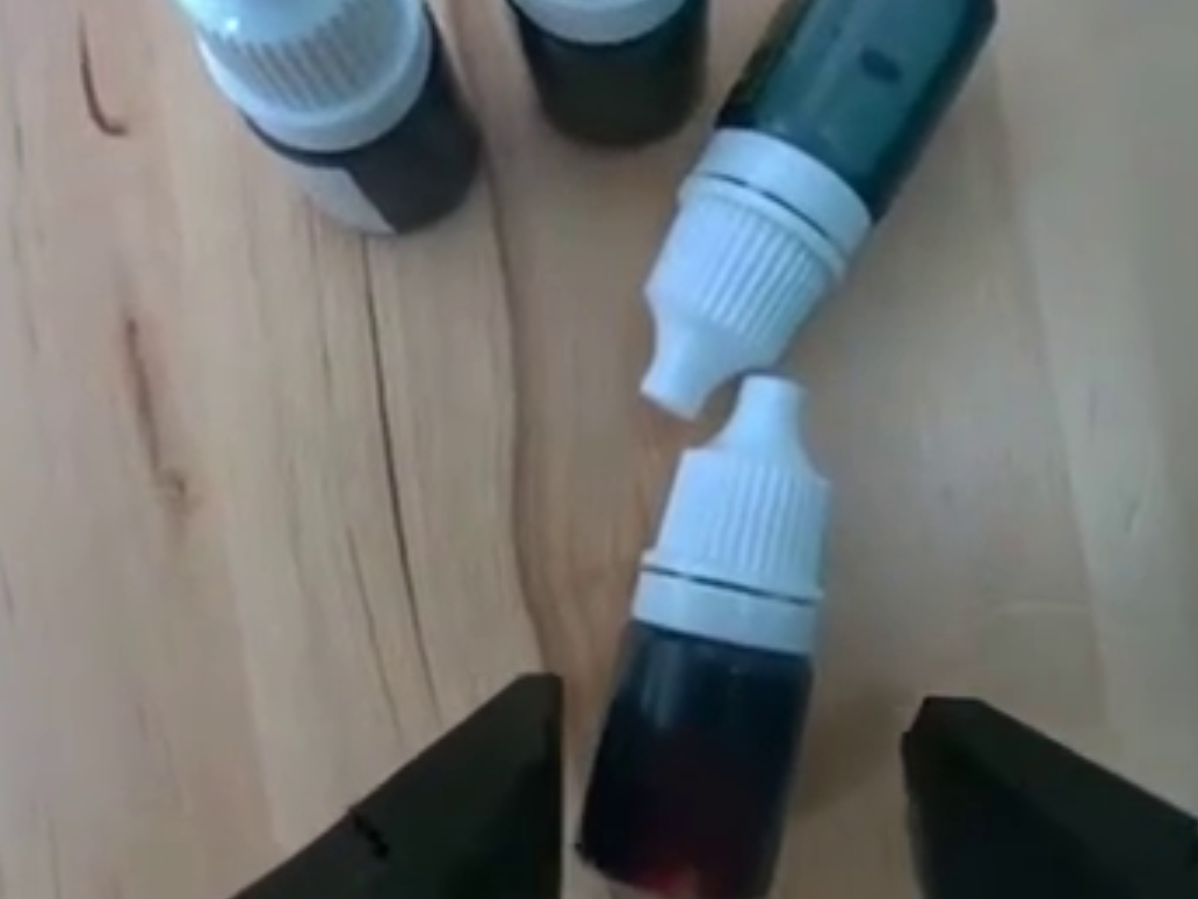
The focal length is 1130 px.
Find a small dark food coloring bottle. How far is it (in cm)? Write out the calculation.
Position in the image: (687, 799)
Edge pixels: (664, 898), (788, 383)
Span in pixels = √((788 − 664)² + (898 − 383)²) = 530 px
Real span ≈ 4.8 cm
Depth = focal length × real span / span in pixels = 1130 × 4.8 / 530 = 10.2 cm
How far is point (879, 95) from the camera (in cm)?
10.0
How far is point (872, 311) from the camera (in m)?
0.12
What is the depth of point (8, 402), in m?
0.12
